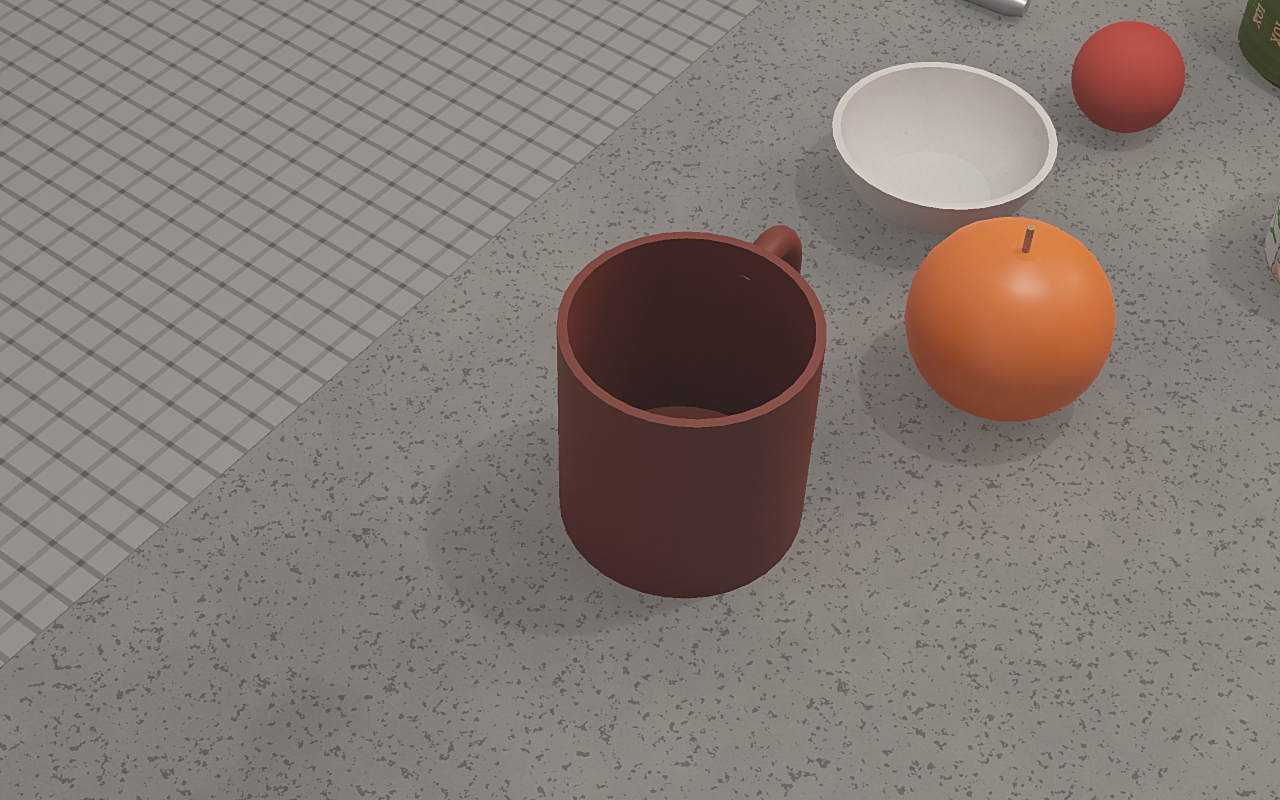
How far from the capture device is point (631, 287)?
59.5 cm

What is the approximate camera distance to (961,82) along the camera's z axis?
2.383 ft

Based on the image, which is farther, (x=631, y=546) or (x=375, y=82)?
(x=375, y=82)

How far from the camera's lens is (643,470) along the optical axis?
21.78 inches

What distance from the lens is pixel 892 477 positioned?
2.070 feet

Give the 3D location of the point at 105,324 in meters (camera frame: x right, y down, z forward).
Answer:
(-0.452, -0.064, 1.611)

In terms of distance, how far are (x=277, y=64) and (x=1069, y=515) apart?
1.37 meters

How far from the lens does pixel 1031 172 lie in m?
0.70

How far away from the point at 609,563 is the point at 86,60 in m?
1.41

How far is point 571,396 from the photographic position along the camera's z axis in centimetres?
55.7

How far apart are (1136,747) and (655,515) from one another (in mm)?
158

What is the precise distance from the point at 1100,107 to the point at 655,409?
8.77 inches

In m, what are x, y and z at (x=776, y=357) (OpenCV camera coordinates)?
(0.043, -0.013, 0.605)

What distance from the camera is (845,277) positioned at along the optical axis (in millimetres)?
693

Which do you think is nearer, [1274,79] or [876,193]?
[876,193]

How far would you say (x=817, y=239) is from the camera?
0.71 metres
